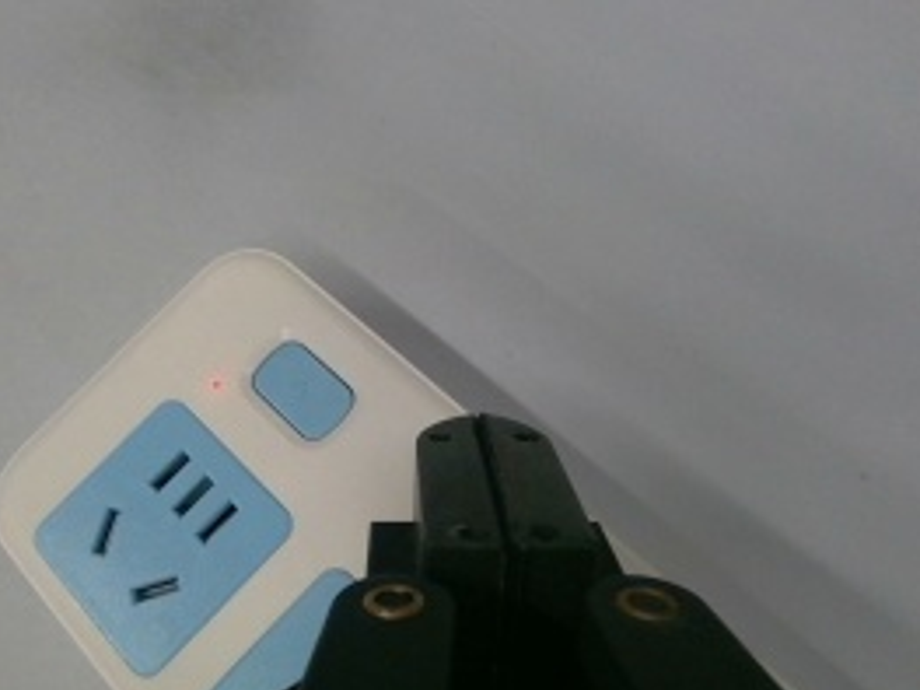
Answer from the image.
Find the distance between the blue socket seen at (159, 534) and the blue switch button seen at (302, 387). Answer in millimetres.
33 mm
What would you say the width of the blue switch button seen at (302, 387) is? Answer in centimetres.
1.2 cm
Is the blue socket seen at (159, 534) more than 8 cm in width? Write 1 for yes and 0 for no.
0
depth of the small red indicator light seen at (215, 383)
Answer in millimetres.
130 mm
